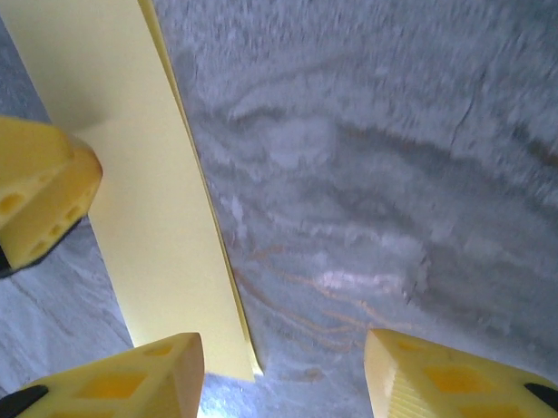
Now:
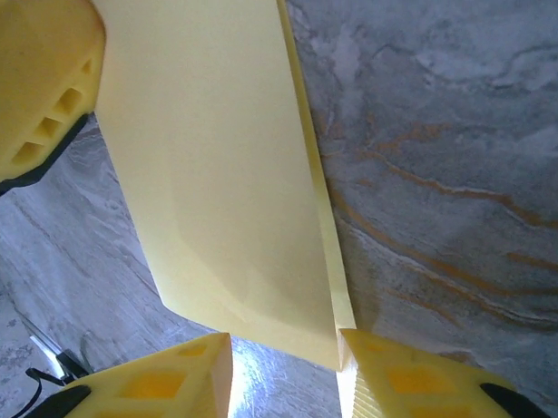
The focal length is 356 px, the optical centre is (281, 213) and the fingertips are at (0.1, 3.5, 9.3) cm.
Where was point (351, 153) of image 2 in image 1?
[245, 256]
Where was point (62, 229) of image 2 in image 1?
[50, 295]
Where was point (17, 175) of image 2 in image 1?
[28, 263]
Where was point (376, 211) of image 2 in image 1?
[262, 287]
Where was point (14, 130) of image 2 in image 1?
[35, 235]
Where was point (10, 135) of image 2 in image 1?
[32, 238]
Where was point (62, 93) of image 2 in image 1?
[69, 210]
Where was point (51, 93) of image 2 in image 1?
[62, 211]
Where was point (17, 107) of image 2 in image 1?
[44, 222]
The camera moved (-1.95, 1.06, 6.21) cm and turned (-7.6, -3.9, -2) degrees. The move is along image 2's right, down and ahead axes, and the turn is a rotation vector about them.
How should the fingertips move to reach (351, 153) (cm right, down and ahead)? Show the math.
Same point in image 1: (245, 256)
Lens distortion: small
Without the rotation = (245, 256) rotated by (7.6, 3.9, 2) degrees = (269, 208)
Shift in x = 269 − 351 = -82 px
Pixels from centre = 269 − 281 = -12 px
Depth = (focal length × move right − pixels from centre × move ahead) ÷ shift = (356 × (-1.95) − (-12) × 6.21) ÷ (-82) = (-694.2 − (-74.52)) ÷ (-82) = -619.68 ÷ (-82) = 7.6 cm
Right of the camera = (x − centre x) × depth ÷ focal length = (351 − 281) × 7.6 ÷ 356 = 1.5 cm
Down from the camera = (y − centre y) × depth ÷ focal length = (153 − 213) × 7.6 ÷ 356 = -1.3 cm
Offset = (right, down, depth) − fingertips = (1.5, -1.3, 7.6) − (0.1, 3.5, 9.3) = (1.4, -4.8, -1.7) cm
Between the fingers? no
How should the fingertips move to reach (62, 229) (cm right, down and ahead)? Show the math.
Same point in image 1: (50, 295)
Lens distortion: small
Without the rotation = (50, 295) rotated by (7.6, 3.9, 2) degrees = (85, 237)
Shift in x = 85 − 62 = 23 px
Pixels from centre = 85 − 281 = -196 px
Depth = (focal length × move right − pixels from centre × move ahead) ÷ shift = (356 × (-1.95) − (-196) × 6.21) ÷ 23 = (-694.2 − (-1217.16)) ÷ 23 = 522.96 ÷ 23 = 22.7 cm
Right of the camera ≈ -14.2 cm
Down from the camera ≈ 1.1 cm
Offset = (right, down, depth) − fingertips = (-14.2, 1.1, 22.7) − (0.1, 3.5, 9.3) = (-14.3, -2.4, 13.4) cm
Between the fingers? no
